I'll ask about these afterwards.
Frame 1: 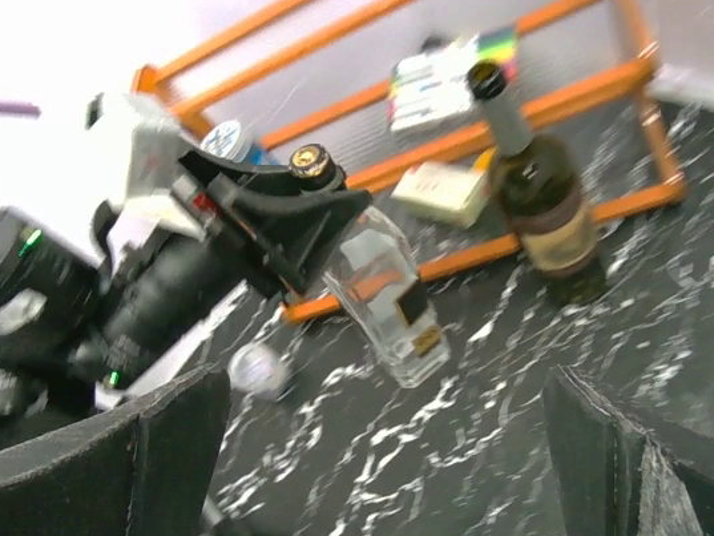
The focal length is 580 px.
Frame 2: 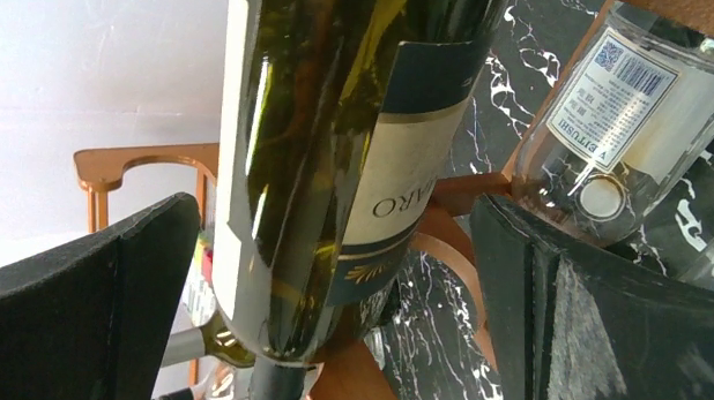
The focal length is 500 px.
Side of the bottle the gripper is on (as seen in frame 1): left
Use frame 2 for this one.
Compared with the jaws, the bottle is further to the right in the image.
